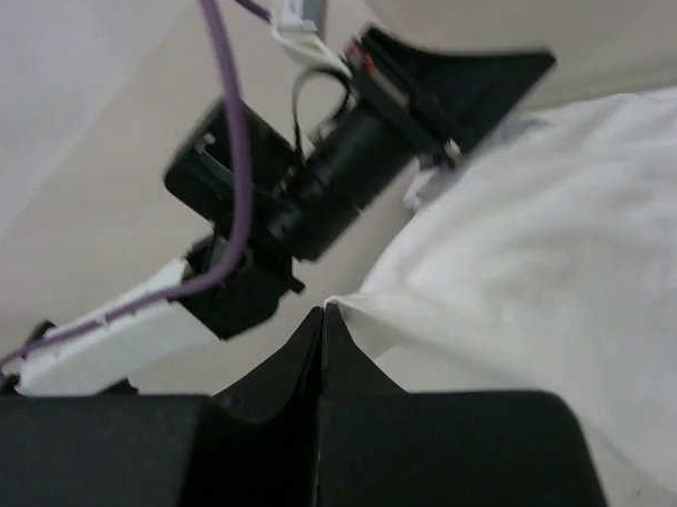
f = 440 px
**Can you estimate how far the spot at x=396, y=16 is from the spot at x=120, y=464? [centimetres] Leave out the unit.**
92.9

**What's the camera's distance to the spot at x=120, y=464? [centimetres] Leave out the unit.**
3.1

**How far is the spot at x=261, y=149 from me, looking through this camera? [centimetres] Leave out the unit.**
26.7

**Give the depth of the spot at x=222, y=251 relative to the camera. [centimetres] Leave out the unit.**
31.3

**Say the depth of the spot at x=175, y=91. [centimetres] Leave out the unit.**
70.1

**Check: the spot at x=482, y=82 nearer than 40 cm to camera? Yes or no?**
yes

